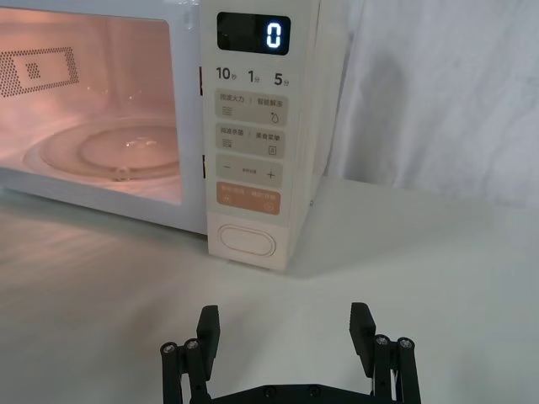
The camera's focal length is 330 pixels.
Let me know the length of the button seen at <246, 240>. No need to be exact. Answer: Approximately 6cm.
What's the range from the camera to the button seen at <246, 240>? No need to be exact. Answer: Approximately 32cm.
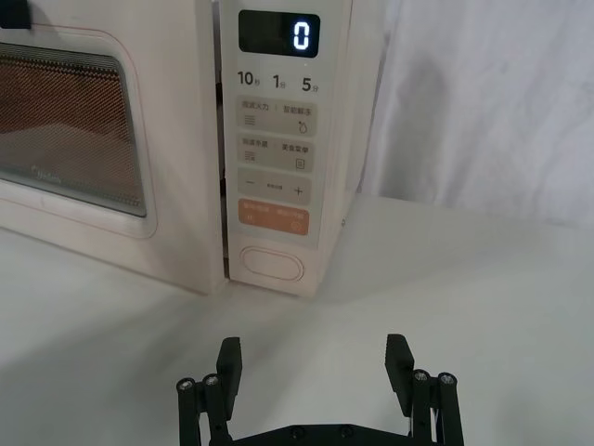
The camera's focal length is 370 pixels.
What's the range from the camera to the display seen at <266, 32>? No need to be exact. Answer: Approximately 23cm.
